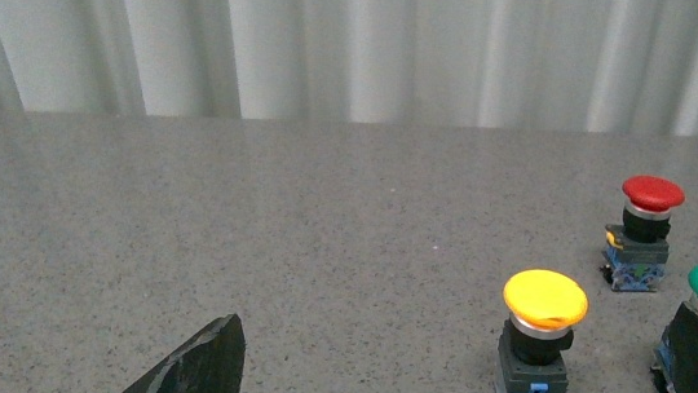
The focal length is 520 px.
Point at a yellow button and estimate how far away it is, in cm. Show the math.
Position in the image: (546, 300)
Edges: (504, 299), (586, 299)
Span in the image = 586 - 504 = 82 px
Physical span ≈ 3.7 cm
Depth = focal length × physical span / span in the image = 520 × 3.7 / 82 = 23.5 cm
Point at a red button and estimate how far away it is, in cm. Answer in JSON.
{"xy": [654, 194], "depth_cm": 33.3}
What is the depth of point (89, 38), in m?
0.662
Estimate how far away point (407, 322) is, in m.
0.333
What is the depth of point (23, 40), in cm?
63.6
